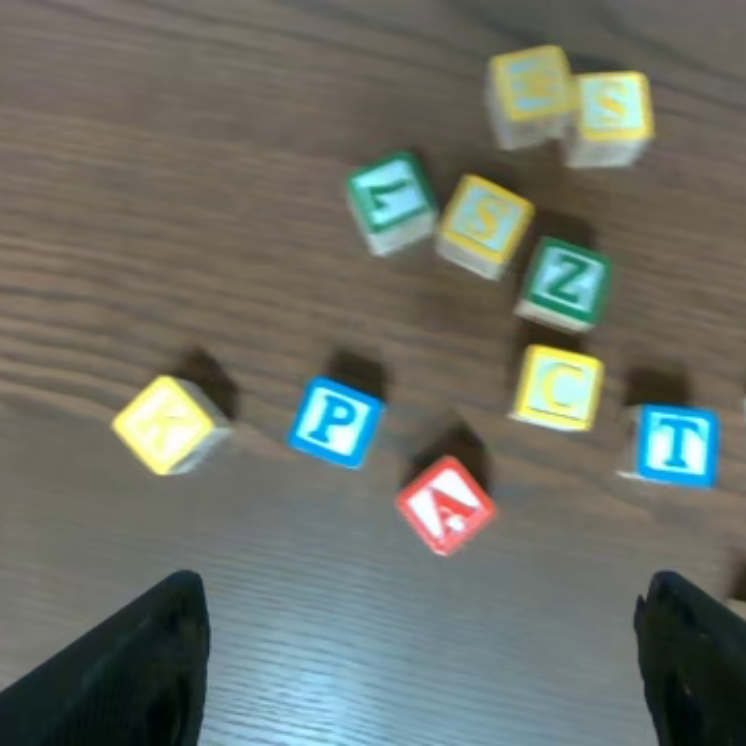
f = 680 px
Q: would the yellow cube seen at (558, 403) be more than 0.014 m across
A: yes
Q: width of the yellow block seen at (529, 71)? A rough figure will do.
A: about 0.03 m
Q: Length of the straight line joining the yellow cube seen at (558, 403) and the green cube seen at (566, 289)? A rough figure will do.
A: about 0.05 m
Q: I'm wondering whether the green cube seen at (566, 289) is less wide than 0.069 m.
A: yes
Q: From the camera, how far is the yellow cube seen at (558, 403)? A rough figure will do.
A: about 0.28 m
